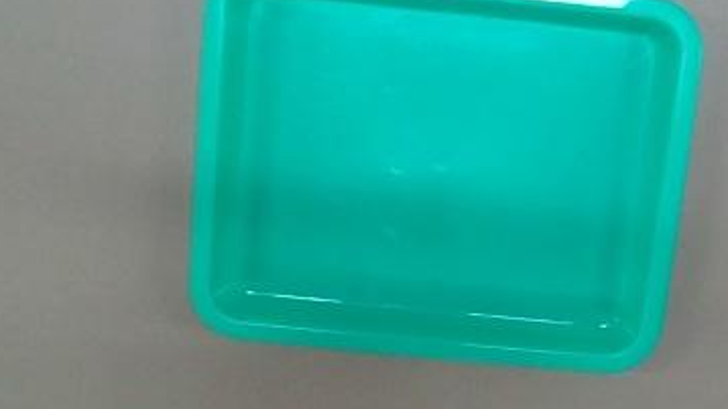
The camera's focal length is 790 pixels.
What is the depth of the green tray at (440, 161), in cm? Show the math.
True size ≈ 33.5 cm
Edges: (198, 141), (682, 190)
Size in pixels = √((682 − 198)² + (190 − 141)²) = 486 px
Depth = focal length × true size / size in pixels = 790 × 33.5 / 486 = 54.5 cm
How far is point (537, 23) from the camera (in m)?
0.552
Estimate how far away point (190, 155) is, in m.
0.568
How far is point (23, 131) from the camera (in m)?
0.563
